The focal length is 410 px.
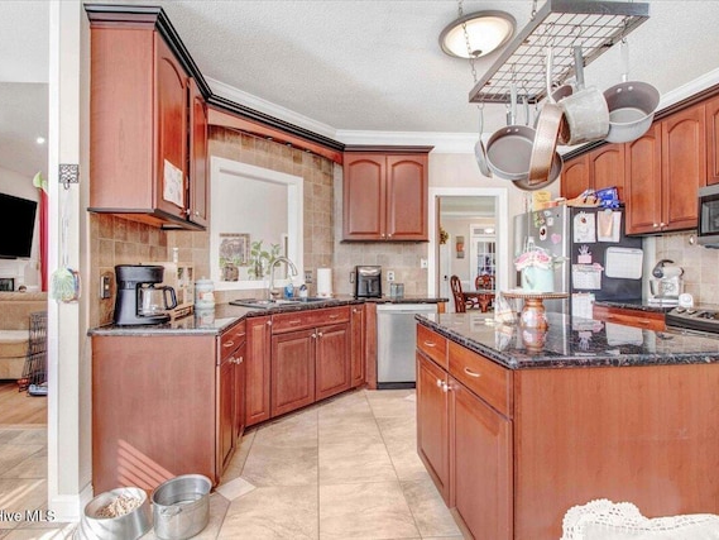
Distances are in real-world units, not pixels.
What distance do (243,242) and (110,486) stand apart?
2.41 meters

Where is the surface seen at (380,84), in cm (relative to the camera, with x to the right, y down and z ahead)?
(16, -144, 321)

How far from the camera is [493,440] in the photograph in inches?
54.0

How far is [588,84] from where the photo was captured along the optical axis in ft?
10.8

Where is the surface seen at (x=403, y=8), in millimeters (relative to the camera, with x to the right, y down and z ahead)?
(238, -1431, 2262)

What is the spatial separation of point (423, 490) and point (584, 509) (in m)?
1.03

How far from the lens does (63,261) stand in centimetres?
185

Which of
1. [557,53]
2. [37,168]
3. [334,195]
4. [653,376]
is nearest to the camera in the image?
[653,376]

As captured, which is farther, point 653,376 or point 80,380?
point 80,380

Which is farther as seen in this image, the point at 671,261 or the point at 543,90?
the point at 671,261

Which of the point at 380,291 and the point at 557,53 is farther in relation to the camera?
the point at 380,291

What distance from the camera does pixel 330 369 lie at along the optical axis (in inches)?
138

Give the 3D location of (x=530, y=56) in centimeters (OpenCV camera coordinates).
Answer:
(75, -94, 184)

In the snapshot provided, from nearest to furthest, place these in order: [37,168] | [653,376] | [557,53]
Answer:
[653,376], [557,53], [37,168]

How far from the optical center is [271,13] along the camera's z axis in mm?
2276

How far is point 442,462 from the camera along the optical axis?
6.23 ft

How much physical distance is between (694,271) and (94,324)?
4257 millimetres

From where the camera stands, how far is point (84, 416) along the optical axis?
191cm

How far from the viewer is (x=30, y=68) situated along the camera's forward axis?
9.66 ft

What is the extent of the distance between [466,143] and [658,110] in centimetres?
169

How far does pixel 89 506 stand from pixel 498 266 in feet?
13.4

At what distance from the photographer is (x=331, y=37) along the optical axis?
2.53m

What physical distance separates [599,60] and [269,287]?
3003 mm
